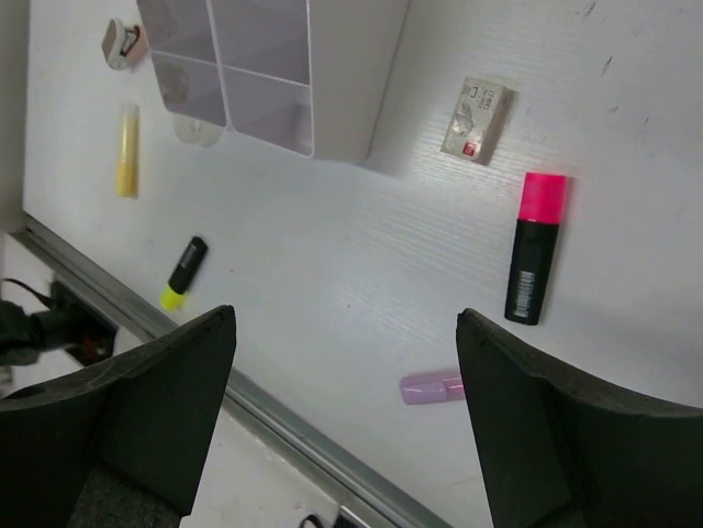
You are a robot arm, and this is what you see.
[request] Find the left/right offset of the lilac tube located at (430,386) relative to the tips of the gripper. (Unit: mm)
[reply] About 62 mm right, I think.
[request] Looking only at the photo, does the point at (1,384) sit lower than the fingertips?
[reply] Yes.
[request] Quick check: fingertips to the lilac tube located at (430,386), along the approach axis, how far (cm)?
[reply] Around 6.8 cm forward.
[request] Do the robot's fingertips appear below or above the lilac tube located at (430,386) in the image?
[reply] The robot's fingertips appear above the lilac tube located at (430,386) in the image.
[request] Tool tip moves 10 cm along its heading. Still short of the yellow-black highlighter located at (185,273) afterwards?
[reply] yes
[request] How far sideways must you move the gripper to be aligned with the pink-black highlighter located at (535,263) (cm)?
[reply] Around 12.3 cm right.
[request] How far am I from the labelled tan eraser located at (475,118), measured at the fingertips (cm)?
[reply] 21.1 cm.
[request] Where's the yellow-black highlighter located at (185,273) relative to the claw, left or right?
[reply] Left, that's it.
